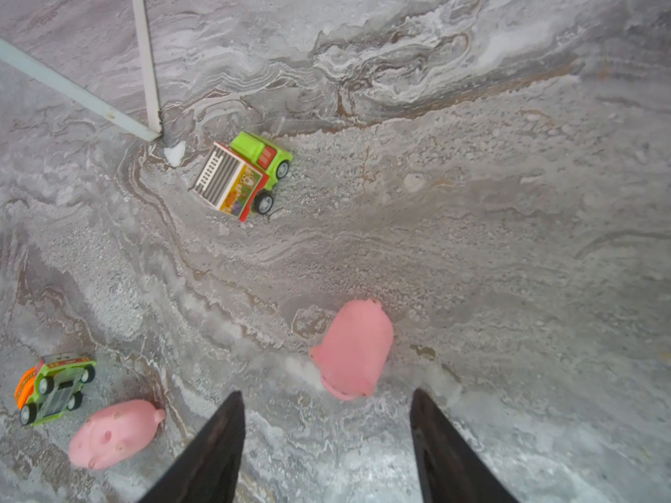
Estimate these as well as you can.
For the spot at pixel (104,370) and the spot at pixel (475,447), which is farther from the camera? Format: JSON
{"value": "spot at pixel (104,370)"}

Taking 490 mm as the threshold, is the spot at pixel (228,77) beyond it from the camera? Format: JSON
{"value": false}

How far from the camera would you say the spot at pixel (189,89) is? Report lengths in millimetres. Format: JSON
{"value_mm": 214}

Let me know the depth of the spot at pixel (622,419). Report lengths in millimetres. Format: JSON
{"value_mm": 120}

